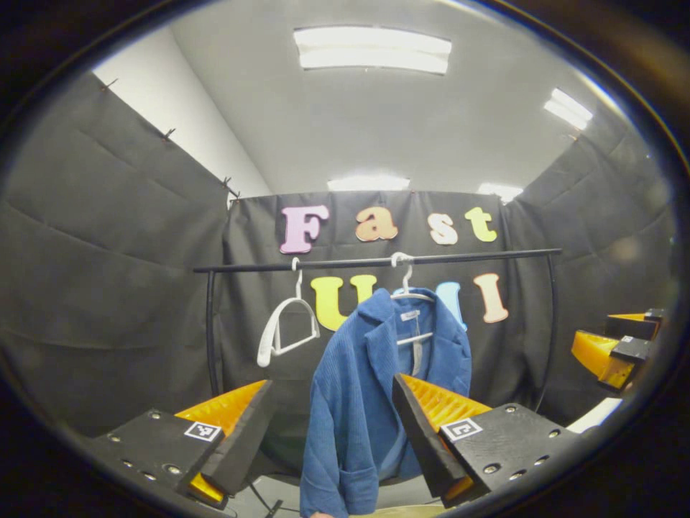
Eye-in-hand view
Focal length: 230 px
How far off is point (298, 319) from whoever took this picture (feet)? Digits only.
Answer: 3.4
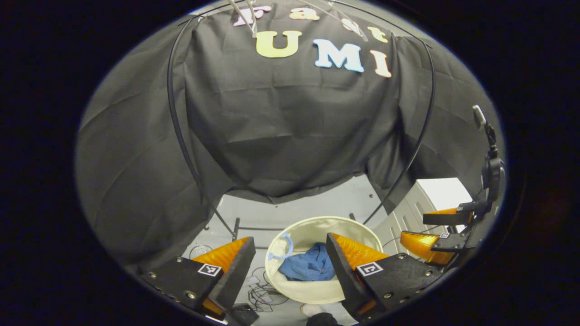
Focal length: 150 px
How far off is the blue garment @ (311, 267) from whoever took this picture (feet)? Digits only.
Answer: 1.8
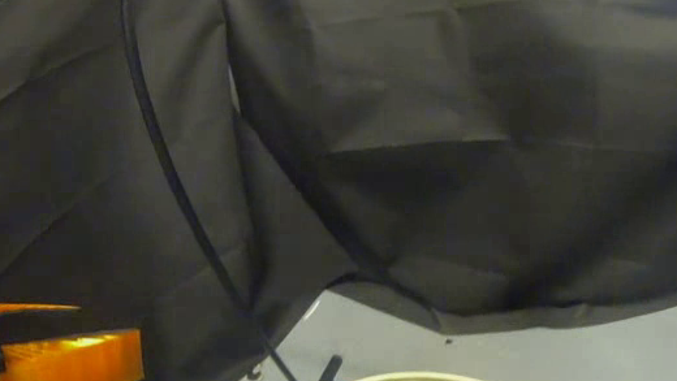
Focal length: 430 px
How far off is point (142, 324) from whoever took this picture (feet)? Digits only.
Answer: 3.2
